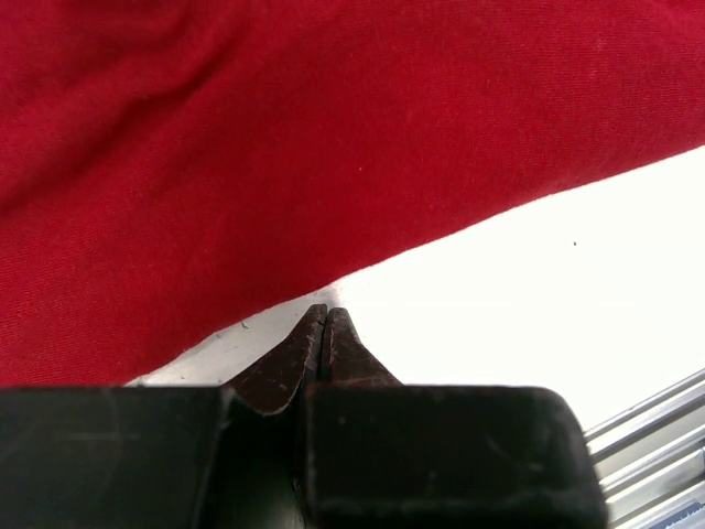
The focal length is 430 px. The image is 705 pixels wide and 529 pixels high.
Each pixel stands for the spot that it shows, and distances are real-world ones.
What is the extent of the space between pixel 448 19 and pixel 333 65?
37mm

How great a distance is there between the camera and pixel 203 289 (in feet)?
0.452

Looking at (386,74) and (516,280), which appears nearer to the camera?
(386,74)

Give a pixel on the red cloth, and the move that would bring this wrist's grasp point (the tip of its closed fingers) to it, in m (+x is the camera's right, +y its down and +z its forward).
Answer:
(275, 143), offset (-0.015, -0.055, -0.018)

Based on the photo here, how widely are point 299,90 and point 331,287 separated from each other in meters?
0.065

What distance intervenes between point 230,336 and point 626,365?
0.598 feet

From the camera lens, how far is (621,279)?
0.183m

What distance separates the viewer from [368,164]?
0.139 m

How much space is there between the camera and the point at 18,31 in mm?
104

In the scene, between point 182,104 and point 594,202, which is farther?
point 594,202

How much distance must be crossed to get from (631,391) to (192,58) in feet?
0.778

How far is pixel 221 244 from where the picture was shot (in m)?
0.135

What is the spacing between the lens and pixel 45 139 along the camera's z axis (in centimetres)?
11.4

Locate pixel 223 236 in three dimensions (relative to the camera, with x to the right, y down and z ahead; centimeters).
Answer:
(-3.8, -1.0, 13.4)

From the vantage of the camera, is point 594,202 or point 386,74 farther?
point 594,202

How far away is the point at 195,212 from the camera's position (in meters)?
0.131

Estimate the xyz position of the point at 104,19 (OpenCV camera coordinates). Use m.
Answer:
(-0.060, -0.063, 0.108)

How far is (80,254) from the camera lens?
5.00 inches
